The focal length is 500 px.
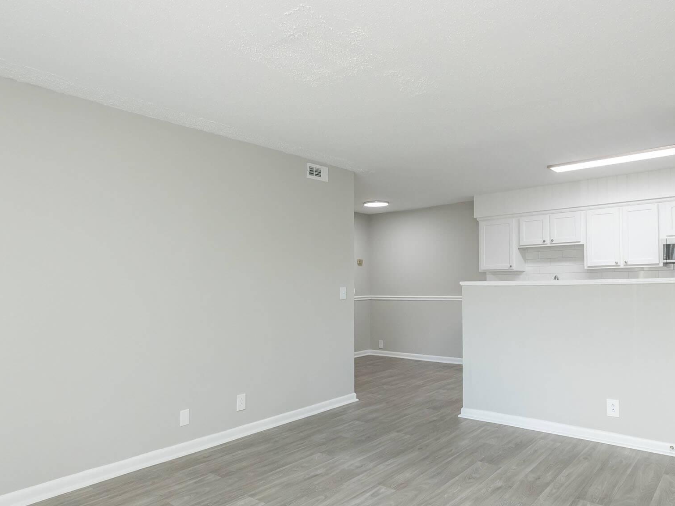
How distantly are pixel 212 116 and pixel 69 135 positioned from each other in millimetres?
930

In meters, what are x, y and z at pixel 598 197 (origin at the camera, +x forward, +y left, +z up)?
(5.93, -3.13, 0.66)

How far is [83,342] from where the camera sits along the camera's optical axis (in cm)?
330

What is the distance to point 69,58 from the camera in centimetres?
282

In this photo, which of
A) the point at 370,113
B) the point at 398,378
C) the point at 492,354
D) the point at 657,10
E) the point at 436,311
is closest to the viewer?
the point at 657,10

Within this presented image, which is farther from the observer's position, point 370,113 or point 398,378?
point 398,378

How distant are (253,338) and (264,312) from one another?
0.25m

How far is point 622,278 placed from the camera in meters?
6.10

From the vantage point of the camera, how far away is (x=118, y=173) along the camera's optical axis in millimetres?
3533

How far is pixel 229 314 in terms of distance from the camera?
164 inches

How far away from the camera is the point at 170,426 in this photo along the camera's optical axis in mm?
3714

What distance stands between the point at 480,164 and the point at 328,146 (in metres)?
1.70

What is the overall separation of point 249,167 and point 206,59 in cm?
163

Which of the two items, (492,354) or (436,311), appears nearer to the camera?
(492,354)

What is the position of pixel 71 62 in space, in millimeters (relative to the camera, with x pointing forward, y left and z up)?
(2872, 1444, 1029)

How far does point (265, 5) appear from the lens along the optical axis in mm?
2293

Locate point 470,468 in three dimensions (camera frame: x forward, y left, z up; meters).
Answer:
(3.32, -0.92, -1.48)

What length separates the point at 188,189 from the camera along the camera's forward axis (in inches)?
155

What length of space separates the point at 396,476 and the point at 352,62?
101 inches

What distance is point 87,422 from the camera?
10.7 ft

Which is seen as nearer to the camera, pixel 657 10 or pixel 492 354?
pixel 657 10

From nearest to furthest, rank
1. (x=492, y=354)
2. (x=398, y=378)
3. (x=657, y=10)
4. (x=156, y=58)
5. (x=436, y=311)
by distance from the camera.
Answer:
(x=657, y=10) → (x=156, y=58) → (x=492, y=354) → (x=398, y=378) → (x=436, y=311)

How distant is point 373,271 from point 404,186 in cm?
269
